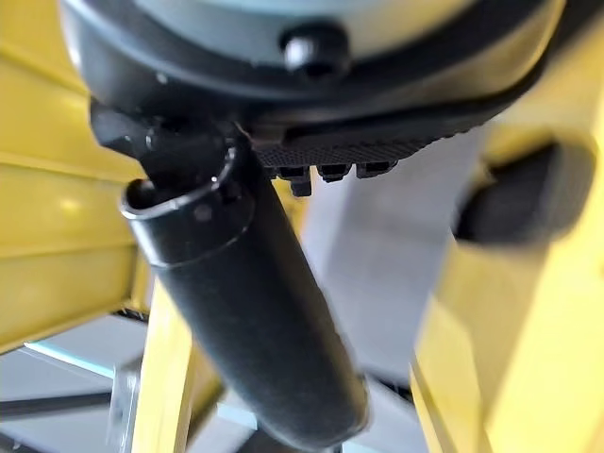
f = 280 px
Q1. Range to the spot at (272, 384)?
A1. 7.8 centimetres

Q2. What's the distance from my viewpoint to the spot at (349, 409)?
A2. 9.1 centimetres

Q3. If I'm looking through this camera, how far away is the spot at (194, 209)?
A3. 5.5 centimetres

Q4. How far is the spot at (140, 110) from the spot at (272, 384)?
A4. 7.2 centimetres

